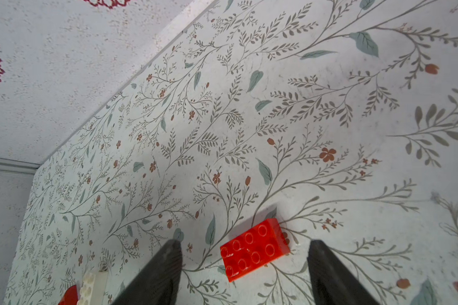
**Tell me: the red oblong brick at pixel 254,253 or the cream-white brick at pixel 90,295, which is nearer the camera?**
the red oblong brick

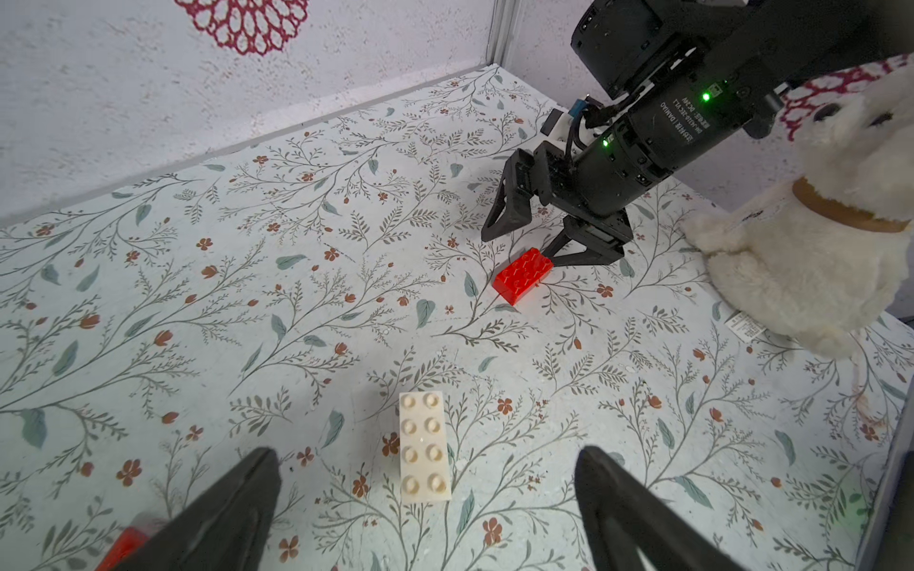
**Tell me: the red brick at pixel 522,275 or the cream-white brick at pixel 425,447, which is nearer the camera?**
the cream-white brick

